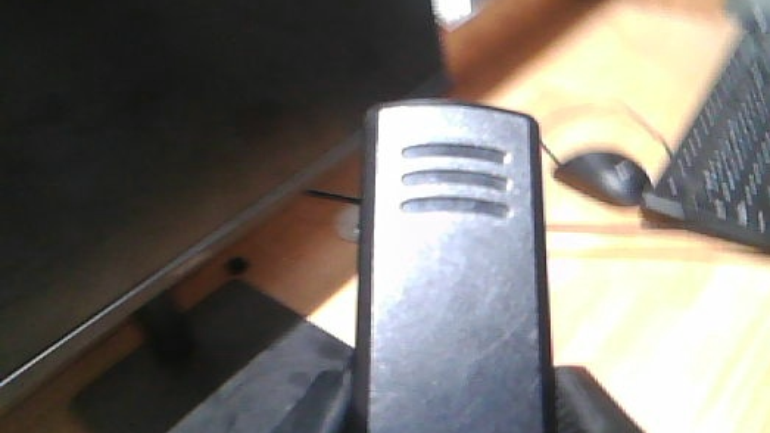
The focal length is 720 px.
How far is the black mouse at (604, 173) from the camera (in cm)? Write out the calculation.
True span ≈ 8.2 cm
Edge pixels: (570, 158), (642, 191)
Apparent span = √((642 − 570)² + (191 − 158)²) = 79 px
Distance = focal length × true span ÷ apparent span = 720 × 8.2 ÷ 79 = 74.7 cm
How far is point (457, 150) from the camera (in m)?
0.116
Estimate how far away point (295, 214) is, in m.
0.749
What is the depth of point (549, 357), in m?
0.102
